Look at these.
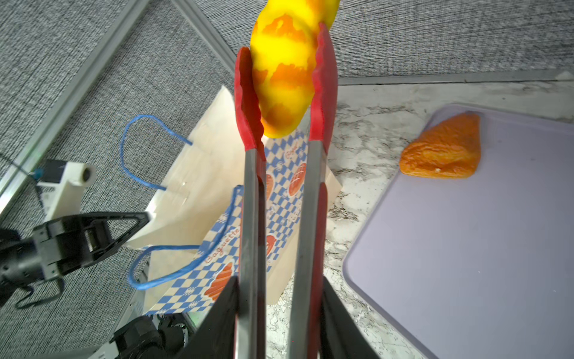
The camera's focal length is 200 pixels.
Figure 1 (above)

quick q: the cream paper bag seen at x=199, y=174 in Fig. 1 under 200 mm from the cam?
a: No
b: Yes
a
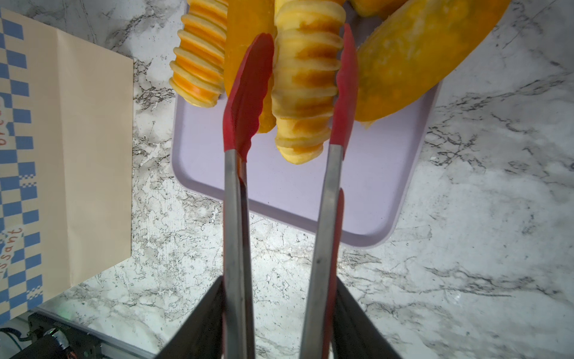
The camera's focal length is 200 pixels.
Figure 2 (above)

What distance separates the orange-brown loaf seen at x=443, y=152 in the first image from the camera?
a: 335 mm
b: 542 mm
a
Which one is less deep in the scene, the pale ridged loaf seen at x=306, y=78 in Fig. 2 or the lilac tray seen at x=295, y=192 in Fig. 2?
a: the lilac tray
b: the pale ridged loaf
b
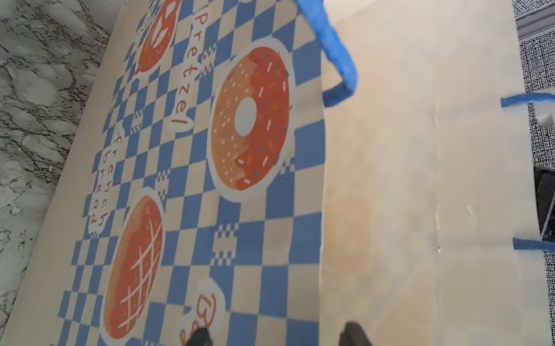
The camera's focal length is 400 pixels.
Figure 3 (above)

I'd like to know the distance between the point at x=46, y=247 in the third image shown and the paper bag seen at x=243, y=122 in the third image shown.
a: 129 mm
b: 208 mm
b
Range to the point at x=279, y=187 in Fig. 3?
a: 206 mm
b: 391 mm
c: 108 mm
c
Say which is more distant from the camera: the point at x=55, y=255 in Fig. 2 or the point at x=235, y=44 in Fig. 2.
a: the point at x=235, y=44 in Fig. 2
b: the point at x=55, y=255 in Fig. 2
b
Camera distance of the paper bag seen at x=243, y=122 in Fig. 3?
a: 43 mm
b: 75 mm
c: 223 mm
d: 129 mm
d
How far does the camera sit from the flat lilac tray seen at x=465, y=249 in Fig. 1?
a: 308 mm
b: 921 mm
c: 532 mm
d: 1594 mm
a
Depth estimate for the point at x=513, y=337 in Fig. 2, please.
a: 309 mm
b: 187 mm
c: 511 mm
b
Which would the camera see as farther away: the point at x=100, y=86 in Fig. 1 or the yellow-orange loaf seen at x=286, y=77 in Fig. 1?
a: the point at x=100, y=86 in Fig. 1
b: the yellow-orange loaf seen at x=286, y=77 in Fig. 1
a
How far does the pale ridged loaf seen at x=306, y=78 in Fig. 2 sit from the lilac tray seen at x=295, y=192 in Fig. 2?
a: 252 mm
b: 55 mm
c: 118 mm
c
